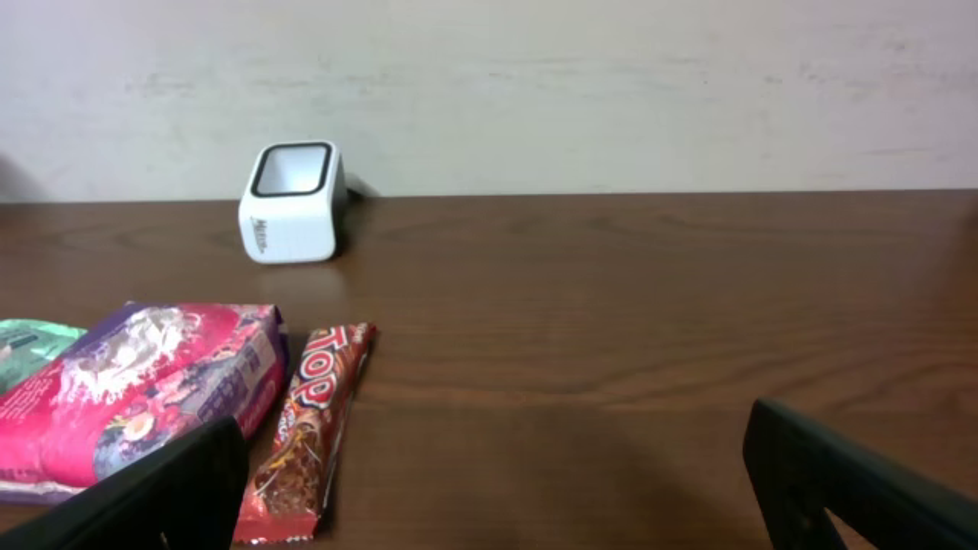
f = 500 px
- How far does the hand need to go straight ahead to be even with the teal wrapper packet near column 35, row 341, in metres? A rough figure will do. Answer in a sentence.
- In the pointing direction, the distance still to close between the jaws and the teal wrapper packet near column 35, row 341 is 0.21 metres.
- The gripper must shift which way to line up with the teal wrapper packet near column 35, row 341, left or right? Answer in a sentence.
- The teal wrapper packet near column 35, row 341 is positioned to the gripper's left.
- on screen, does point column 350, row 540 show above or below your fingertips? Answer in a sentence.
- In the image, point column 350, row 540 is below the fingertips.
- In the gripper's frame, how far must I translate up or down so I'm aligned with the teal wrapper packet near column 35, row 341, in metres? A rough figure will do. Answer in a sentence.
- The up/down move of the end effector in its own frame that lines it up with the teal wrapper packet near column 35, row 341 is 0.11 metres down.
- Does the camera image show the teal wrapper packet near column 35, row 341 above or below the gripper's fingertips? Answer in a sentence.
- The teal wrapper packet near column 35, row 341 appears above the gripper's fingertips in the camera image.
